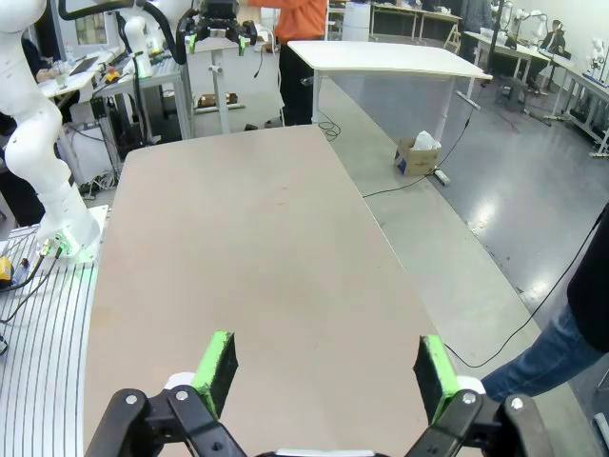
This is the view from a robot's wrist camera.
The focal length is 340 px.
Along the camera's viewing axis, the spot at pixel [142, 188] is 81 centimetres out.
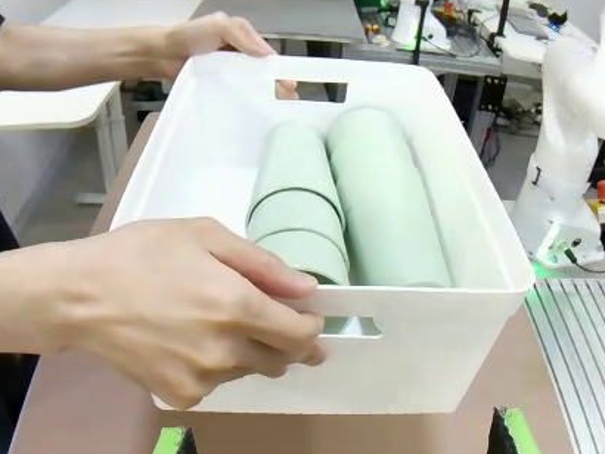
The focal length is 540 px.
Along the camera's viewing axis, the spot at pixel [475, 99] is 207 centimetres out.
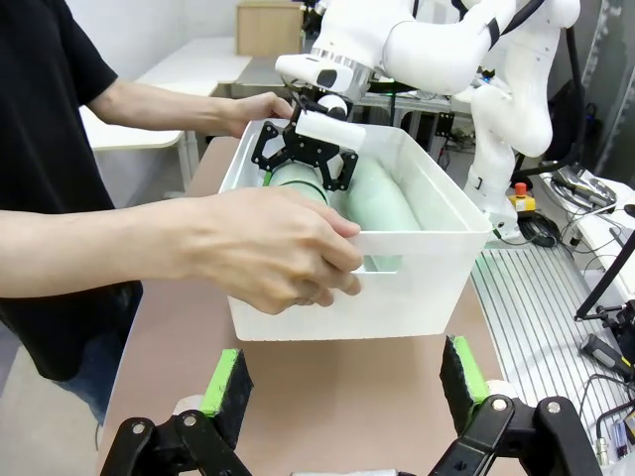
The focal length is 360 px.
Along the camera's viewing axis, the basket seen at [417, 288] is 34 centimetres out.
